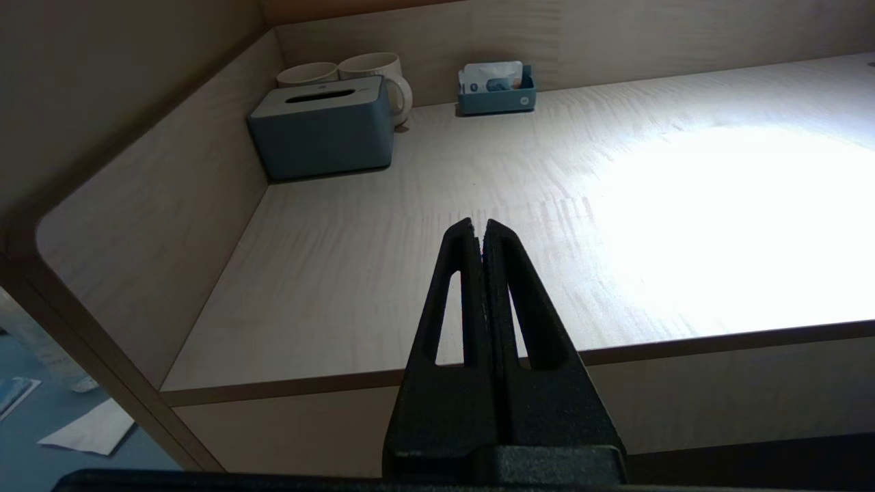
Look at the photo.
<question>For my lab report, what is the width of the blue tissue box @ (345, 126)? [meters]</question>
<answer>0.125</answer>
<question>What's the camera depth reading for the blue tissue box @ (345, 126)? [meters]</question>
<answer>0.544</answer>
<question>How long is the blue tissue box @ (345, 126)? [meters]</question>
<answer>0.175</answer>
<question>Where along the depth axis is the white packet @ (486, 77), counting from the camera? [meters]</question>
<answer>0.677</answer>
